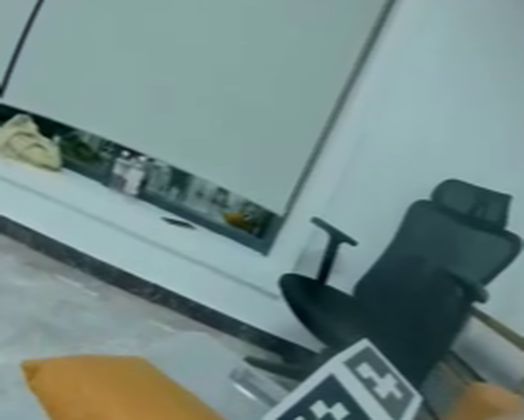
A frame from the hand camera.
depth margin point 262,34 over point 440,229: 0.25 meters
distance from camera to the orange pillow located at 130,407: 0.20 meters
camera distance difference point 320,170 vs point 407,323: 0.30 meters
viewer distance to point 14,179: 1.17 meters
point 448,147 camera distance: 1.28 meters
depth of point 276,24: 1.40 meters
